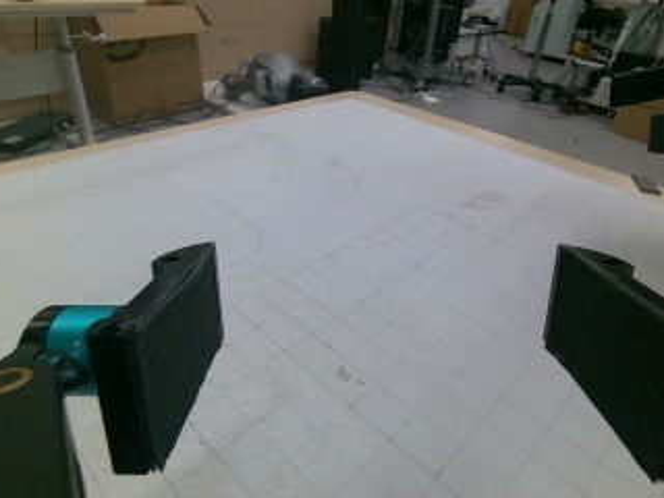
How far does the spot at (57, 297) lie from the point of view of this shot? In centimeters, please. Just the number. 26.4
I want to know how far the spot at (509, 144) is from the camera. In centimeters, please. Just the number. 58.5
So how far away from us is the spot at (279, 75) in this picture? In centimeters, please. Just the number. 257.6
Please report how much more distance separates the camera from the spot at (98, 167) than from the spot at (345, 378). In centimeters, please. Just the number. 18.1
